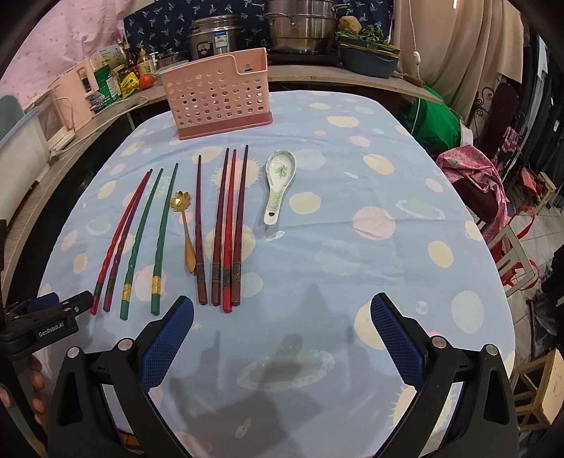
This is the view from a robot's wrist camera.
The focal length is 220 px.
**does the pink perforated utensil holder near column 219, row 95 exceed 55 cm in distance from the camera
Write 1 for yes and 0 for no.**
0

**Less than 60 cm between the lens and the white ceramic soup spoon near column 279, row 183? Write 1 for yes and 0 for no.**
1

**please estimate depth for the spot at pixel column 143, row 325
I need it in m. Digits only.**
0.166

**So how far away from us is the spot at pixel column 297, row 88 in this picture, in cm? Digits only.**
55.5

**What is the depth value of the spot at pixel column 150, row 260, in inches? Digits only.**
8.2

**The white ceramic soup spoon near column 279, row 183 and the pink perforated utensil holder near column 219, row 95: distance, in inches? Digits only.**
8.3

